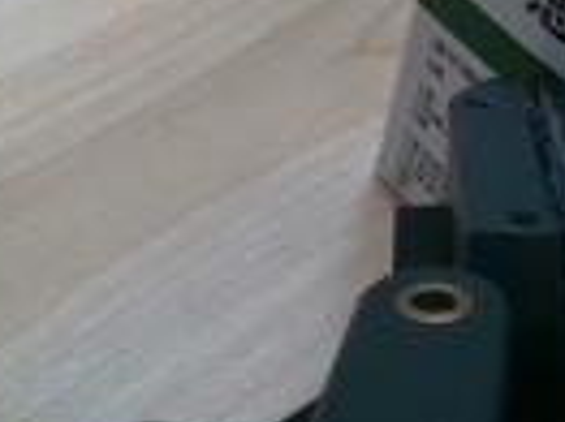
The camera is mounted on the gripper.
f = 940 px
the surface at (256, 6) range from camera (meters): 0.16
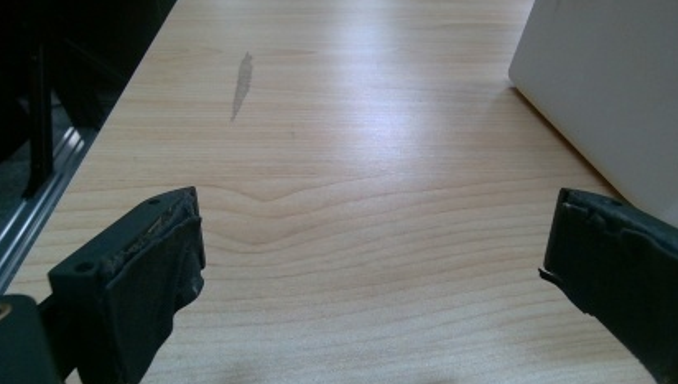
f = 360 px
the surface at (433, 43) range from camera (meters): 0.32
